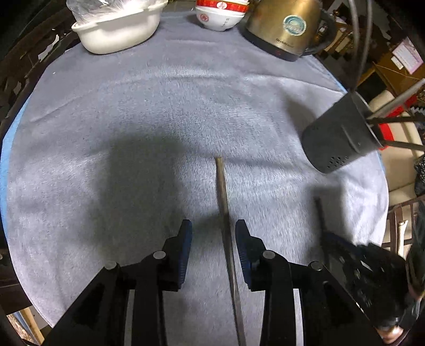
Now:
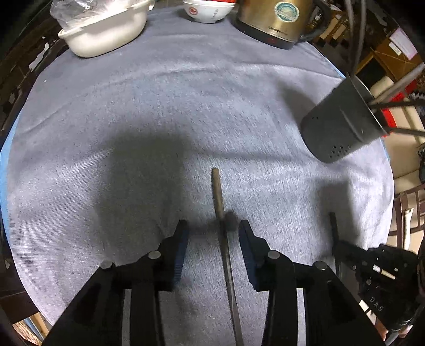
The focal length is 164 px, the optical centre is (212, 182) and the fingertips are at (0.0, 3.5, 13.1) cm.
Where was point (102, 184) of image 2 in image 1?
[110, 180]
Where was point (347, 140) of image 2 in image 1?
[345, 151]
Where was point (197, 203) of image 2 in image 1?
[203, 204]
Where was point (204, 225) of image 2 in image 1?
[208, 225]
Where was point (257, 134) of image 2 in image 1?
[261, 142]
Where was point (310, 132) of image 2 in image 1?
[310, 142]
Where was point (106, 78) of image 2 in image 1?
[118, 77]
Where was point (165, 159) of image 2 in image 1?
[174, 160]
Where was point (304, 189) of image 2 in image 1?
[302, 196]
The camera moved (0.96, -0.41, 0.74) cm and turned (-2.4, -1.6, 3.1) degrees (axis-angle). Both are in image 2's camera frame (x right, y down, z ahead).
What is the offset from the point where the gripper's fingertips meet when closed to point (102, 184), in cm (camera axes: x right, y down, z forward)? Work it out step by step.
Match in image 1: (110, 180)
Lens distortion: too large to triangulate
Depth ≈ 12.4 cm
Right of the camera ≈ -10.0 cm
Down from the camera ≈ 0.2 cm
From the fingertips = (right, down, depth) - fingertips = (-10.0, 0.2, 12.4) - (0.0, 3.5, 13.1) = (-10.0, -3.3, -0.7) cm
Between the fingers? no
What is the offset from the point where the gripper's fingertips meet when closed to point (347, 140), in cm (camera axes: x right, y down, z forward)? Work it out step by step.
Match in image 1: (345, 151)
Lens distortion: too large to triangulate
Depth ≈ 12.3 cm
Right of the camera ≈ 14.3 cm
Down from the camera ≈ -4.4 cm
From the fingertips = (right, down, depth) - fingertips = (14.3, -4.4, 12.3) - (0.0, 3.5, 13.1) = (14.3, -7.9, -0.8) cm
Between the fingers? no
